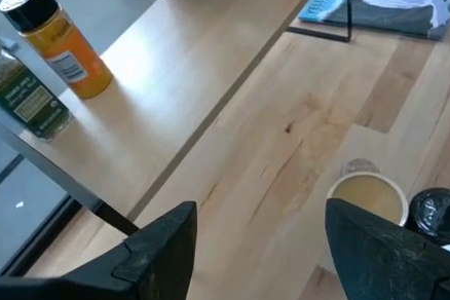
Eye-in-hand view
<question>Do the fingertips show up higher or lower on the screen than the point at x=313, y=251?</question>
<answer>higher</answer>
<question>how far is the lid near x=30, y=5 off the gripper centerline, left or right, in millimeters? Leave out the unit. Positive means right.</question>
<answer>-185</answer>
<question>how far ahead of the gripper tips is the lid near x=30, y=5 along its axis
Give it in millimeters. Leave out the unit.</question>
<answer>222</answer>
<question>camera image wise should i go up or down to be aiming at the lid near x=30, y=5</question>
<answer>up</answer>
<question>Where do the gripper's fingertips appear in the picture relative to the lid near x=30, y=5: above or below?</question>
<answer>below</answer>
